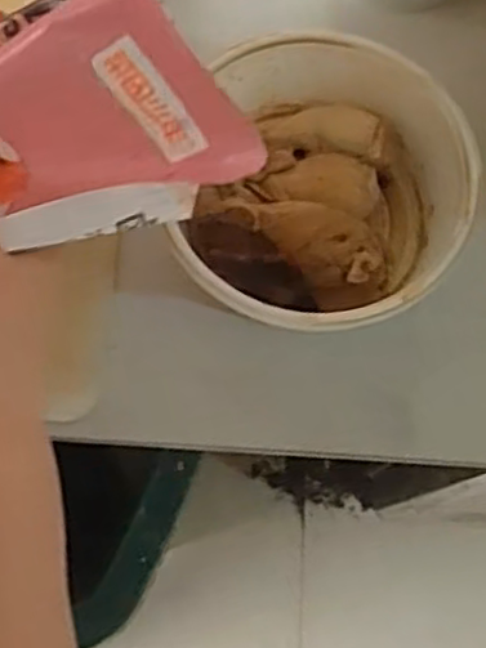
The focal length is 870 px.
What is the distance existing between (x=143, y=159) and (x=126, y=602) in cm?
47.2

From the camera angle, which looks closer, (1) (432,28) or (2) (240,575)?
(1) (432,28)

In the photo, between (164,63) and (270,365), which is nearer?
(164,63)

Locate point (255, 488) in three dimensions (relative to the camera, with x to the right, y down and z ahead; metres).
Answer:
(0.016, 0.219, 1.227)

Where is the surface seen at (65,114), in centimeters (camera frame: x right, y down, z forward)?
(-7.4, -8.8, 35.4)

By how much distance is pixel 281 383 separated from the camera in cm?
51.9

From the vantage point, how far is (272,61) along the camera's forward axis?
498 millimetres

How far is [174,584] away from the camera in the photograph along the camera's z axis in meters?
1.213

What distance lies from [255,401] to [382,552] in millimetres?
807

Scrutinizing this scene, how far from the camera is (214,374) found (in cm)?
51.8

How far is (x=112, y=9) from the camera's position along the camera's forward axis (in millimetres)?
319

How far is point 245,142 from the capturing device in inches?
13.62

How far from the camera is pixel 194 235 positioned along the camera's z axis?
48.2 centimetres

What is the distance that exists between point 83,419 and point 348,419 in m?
0.150

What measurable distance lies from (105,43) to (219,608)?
3.272 ft

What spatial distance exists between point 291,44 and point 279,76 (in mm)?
28

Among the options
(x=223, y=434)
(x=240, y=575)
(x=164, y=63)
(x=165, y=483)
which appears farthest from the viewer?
(x=240, y=575)

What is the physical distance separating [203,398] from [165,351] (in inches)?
1.38

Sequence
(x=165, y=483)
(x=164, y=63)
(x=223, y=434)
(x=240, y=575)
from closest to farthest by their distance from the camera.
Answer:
(x=164, y=63), (x=223, y=434), (x=165, y=483), (x=240, y=575)

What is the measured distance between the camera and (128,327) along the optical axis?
1.688 feet

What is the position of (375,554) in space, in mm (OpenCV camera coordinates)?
(179, 308, 1255)

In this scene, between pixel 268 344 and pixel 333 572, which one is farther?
pixel 333 572

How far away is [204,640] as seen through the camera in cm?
119.5
